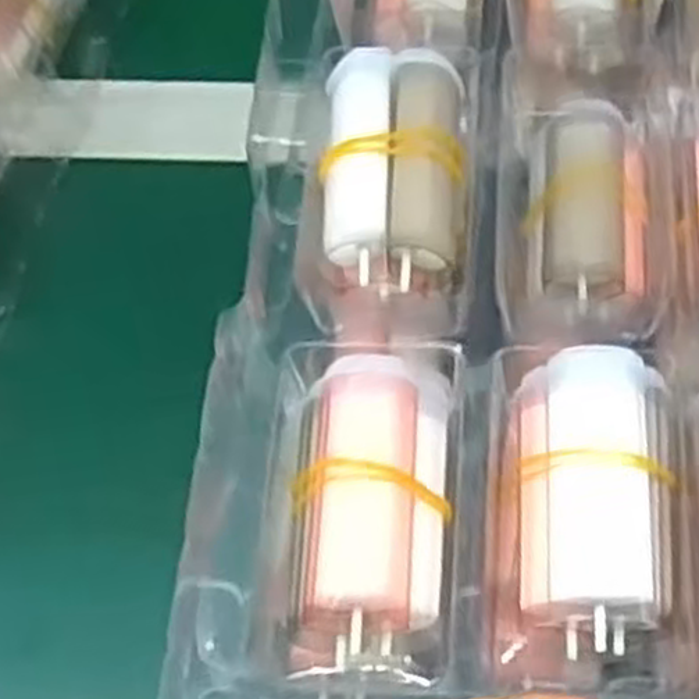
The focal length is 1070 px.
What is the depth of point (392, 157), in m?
0.28
